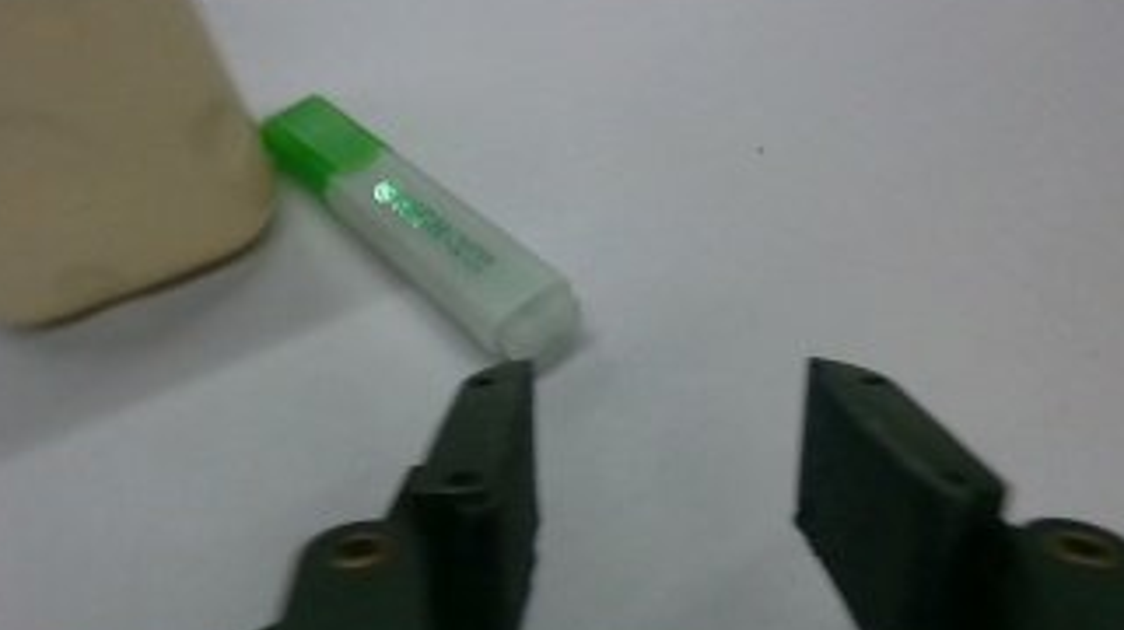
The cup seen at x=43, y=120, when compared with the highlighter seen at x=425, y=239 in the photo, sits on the left.
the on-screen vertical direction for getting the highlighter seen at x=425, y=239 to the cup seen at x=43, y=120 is up
